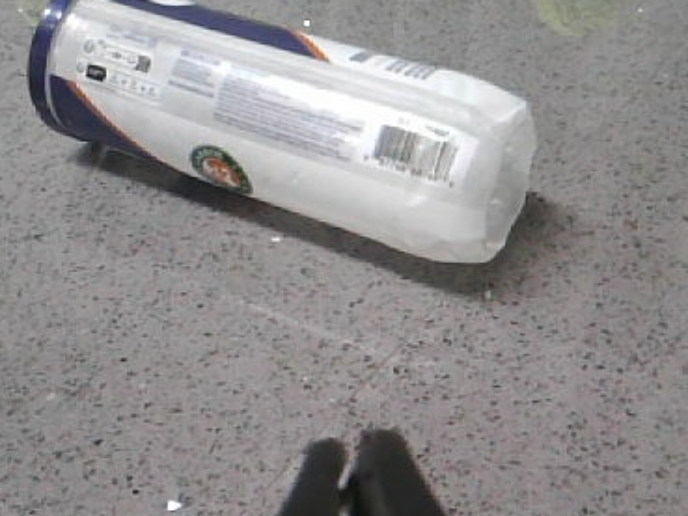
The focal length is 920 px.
What length does the tennis can @ [288, 116] have? (in m) A rough figure will do. Leave out the unit. 0.22
For my lab report, what is the width of the tennis can @ [288, 116]? (in m) A rough figure will do. Leave out the unit. 0.07
